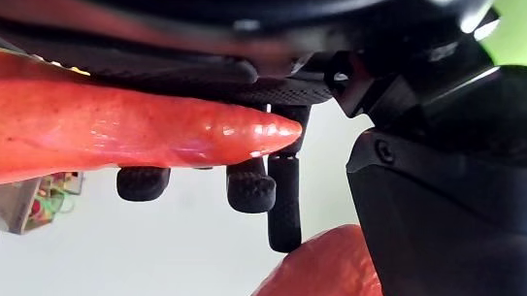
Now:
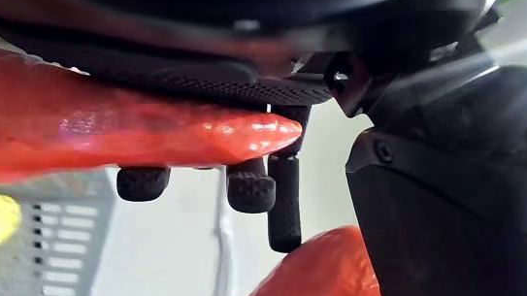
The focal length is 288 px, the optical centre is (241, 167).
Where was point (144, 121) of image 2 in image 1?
moved
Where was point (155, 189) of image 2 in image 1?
on the gripper
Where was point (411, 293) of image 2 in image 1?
on the gripper
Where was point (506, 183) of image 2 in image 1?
on the gripper
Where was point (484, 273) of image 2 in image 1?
on the gripper
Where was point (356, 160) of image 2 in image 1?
on the gripper
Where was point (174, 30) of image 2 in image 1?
on the gripper
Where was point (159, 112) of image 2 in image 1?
moved
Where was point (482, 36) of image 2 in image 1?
on the gripper
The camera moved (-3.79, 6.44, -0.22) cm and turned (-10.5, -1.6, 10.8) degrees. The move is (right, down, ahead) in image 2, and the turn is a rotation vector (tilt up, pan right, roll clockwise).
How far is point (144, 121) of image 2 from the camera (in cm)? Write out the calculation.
In image 1: it moved, so can't triangulate
Estimated depth ~ 7.3 cm
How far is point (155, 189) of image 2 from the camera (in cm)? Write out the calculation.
In image 1: it moves with the camera, so can't triangulate
Estimated depth ~ 9.1 cm
